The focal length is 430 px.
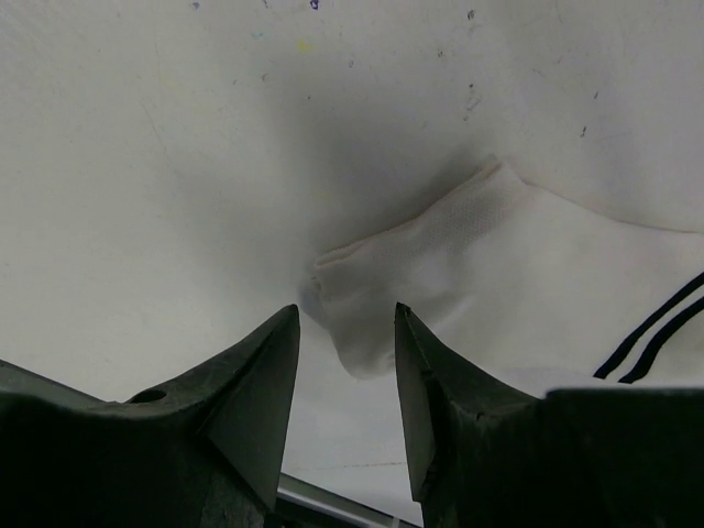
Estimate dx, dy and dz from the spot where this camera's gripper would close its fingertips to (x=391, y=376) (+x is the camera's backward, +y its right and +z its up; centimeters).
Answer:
(-4.4, 1.9, -3.3)

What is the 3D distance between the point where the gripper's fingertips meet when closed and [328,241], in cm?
2.8

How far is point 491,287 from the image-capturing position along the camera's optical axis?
15.5cm

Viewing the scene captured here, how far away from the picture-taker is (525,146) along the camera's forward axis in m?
0.120

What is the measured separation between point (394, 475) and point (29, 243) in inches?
9.47

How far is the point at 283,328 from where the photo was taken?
0.124m

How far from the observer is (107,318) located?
156 mm

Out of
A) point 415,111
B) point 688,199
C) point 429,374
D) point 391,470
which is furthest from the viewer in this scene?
point 391,470

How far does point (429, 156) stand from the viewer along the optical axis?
12.0 cm

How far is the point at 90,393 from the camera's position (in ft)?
0.620

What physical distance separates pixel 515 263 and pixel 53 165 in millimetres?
141

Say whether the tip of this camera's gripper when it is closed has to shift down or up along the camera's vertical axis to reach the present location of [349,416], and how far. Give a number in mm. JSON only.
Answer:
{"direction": "down", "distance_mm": 60}

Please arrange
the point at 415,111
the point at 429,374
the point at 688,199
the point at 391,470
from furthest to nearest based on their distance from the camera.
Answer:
the point at 391,470
the point at 688,199
the point at 415,111
the point at 429,374

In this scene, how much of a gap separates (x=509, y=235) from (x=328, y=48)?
0.261 ft

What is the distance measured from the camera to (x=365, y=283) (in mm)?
146

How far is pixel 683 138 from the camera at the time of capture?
0.398 ft

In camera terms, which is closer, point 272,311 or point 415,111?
point 415,111

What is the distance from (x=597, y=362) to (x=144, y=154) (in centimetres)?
19.4

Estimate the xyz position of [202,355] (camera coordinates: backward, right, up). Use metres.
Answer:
(-0.176, -0.064, -0.038)

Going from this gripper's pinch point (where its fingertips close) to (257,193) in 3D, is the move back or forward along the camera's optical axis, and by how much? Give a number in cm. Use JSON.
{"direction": "back", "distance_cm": 2.5}

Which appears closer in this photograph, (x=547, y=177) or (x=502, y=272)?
(x=547, y=177)

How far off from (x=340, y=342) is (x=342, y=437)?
0.095 meters

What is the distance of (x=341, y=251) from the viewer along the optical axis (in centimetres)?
13.9

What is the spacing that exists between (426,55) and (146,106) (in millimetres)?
68

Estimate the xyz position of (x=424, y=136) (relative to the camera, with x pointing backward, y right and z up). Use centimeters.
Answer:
(-11.6, 1.7, 3.3)

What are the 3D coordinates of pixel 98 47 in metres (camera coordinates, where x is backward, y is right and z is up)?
(-0.095, -0.058, 0.048)
